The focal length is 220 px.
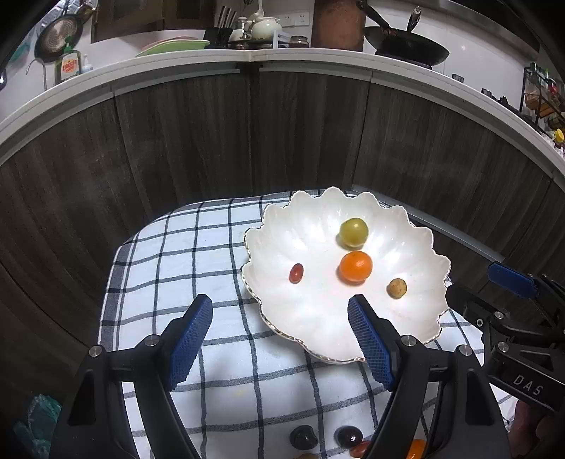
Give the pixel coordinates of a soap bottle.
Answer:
(69, 65)

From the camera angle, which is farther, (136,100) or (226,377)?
(136,100)

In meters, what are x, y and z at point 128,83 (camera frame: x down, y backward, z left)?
(-0.327, -0.278, 0.318)

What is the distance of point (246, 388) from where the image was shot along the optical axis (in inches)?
7.55

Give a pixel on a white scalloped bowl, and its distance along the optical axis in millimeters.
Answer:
[311, 318], 252 millimeters

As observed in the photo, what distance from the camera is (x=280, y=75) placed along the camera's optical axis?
1.670ft

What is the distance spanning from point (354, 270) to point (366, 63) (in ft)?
1.573

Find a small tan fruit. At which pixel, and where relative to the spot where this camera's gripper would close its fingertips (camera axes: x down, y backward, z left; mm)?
[396,288], offset (32, -130, -159)

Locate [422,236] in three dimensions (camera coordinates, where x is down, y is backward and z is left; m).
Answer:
(-0.006, -0.289, -0.223)

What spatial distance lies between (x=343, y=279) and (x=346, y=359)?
0.146m

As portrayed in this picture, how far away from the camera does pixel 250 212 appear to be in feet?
1.343

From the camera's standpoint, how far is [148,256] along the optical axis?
0.315 meters

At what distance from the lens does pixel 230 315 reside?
259mm

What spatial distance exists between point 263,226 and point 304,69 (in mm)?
493

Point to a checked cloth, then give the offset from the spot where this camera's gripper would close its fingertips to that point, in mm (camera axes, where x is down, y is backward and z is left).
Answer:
[170, 268], offset (10, -171, 169)

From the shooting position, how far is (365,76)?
0.397 m

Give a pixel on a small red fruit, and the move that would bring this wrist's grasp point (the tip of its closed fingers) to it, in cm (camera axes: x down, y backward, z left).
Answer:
[296, 273], offset (1.0, -15.9, -2.2)

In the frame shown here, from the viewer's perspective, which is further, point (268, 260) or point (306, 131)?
point (306, 131)

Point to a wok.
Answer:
[406,44]

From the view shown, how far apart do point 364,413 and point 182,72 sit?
71.3 centimetres

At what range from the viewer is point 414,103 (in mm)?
374

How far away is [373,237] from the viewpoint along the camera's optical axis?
0.345 m

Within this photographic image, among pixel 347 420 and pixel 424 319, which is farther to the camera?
pixel 424 319
